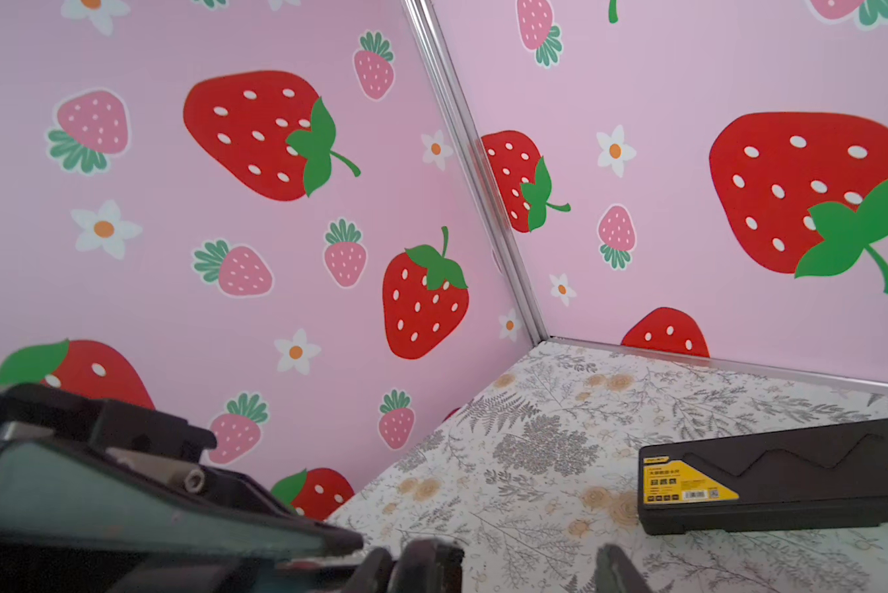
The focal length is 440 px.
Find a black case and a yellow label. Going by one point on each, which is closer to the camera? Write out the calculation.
Black case: pixel (876, 472), depth ≈ 35.2 cm
Yellow label: pixel (673, 483), depth ≈ 41.8 cm
Compare the depths: 35.2 < 41.8
Closer: black case
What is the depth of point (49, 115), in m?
0.499
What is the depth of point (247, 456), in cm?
63.3
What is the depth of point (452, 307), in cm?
81.5
